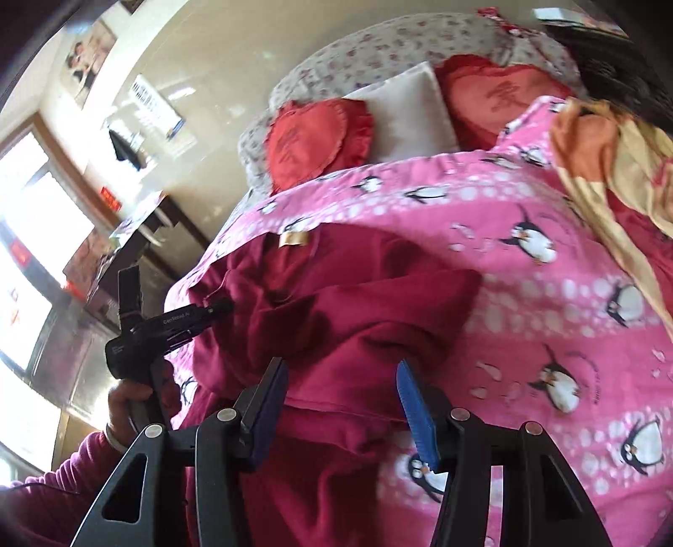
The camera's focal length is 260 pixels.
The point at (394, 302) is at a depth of 18.8 cm.
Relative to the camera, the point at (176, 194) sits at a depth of 146.6 cm.
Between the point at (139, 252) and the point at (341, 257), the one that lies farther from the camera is the point at (139, 252).
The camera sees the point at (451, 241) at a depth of 22.1 cm.
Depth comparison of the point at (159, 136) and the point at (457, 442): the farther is the point at (159, 136).
